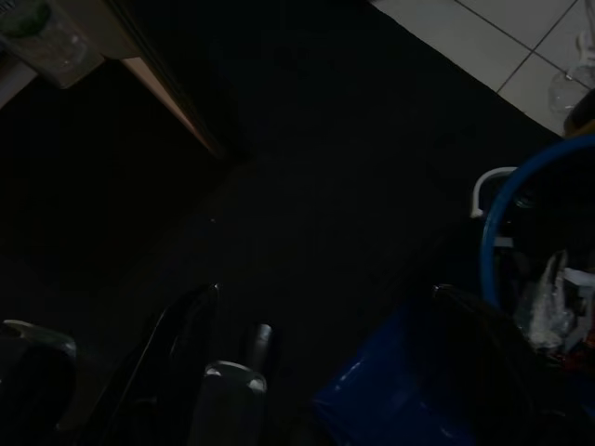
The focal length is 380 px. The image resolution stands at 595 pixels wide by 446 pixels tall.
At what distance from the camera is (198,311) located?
0.09 metres

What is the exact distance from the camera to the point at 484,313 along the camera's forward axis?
8.7 centimetres

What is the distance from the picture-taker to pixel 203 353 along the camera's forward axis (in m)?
0.09

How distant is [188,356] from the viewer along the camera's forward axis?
8.2 cm

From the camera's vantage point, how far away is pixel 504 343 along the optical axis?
78 mm

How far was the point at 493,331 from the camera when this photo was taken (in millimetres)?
81

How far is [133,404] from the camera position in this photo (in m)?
0.07

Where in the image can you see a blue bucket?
[521, 280]

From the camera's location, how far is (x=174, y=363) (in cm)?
7.5
